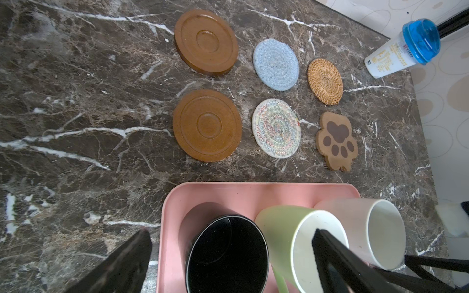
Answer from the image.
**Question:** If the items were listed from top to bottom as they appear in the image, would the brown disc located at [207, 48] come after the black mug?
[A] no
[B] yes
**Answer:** [A]

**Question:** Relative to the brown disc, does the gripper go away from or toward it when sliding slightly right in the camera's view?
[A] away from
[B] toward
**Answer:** [A]

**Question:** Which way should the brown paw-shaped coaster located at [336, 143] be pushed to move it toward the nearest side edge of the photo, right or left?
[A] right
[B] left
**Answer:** [A]

